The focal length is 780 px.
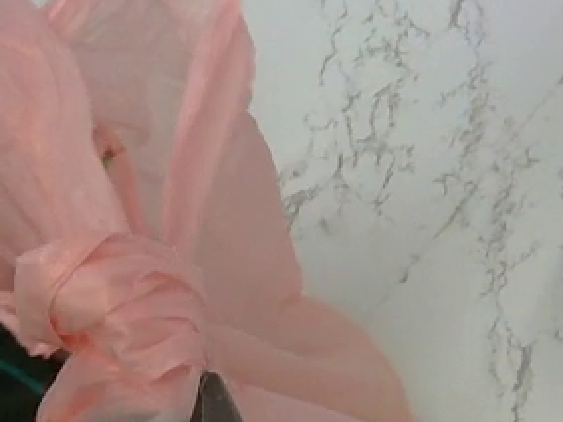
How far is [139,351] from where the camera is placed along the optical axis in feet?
0.43

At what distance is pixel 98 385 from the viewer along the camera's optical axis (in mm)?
132

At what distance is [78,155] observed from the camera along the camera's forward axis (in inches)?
6.64

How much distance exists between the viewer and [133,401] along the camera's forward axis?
0.12 m

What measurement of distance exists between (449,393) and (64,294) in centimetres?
29.9

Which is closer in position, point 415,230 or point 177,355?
point 177,355

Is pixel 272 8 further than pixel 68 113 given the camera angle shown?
Yes

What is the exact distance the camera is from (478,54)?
509mm

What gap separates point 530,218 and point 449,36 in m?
0.13

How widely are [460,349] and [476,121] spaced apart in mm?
146

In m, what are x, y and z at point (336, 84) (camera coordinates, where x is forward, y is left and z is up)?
(0.487, -0.032, 0.076)

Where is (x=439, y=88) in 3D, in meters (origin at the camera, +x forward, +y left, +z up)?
(0.493, -0.094, 0.073)

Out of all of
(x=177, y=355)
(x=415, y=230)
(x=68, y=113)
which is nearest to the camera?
(x=177, y=355)

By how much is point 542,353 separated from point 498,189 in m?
0.10

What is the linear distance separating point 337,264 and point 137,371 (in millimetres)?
302

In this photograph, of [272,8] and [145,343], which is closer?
[145,343]

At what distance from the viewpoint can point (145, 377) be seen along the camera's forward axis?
12.8 centimetres

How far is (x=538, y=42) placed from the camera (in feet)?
1.70

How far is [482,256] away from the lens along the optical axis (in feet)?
1.44

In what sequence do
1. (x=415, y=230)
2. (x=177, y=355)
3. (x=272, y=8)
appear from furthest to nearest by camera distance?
(x=272, y=8), (x=415, y=230), (x=177, y=355)

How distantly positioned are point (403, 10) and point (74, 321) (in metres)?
0.43

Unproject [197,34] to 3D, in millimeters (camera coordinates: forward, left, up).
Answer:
(208, 23, 46)

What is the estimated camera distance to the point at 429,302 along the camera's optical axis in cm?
42.1
